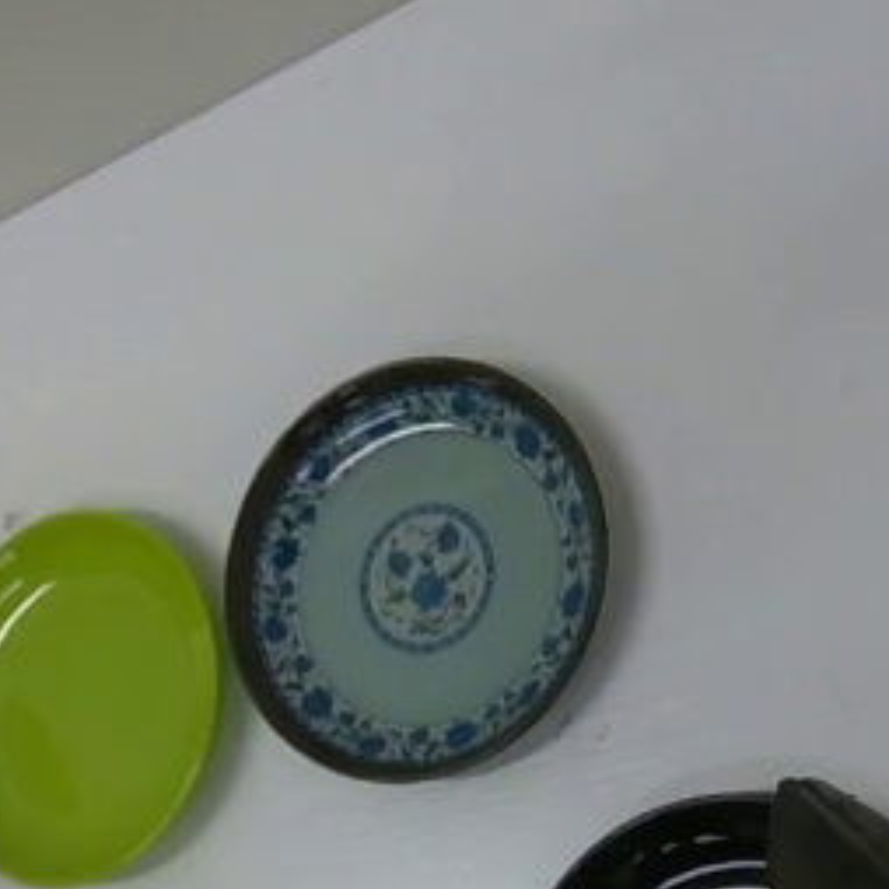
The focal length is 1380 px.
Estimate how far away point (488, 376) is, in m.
0.476
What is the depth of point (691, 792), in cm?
43.6
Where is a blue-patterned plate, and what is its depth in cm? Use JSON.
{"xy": [418, 554], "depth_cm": 49.4}
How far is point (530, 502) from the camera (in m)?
0.475
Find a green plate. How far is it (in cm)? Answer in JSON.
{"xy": [78, 666], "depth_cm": 55.8}
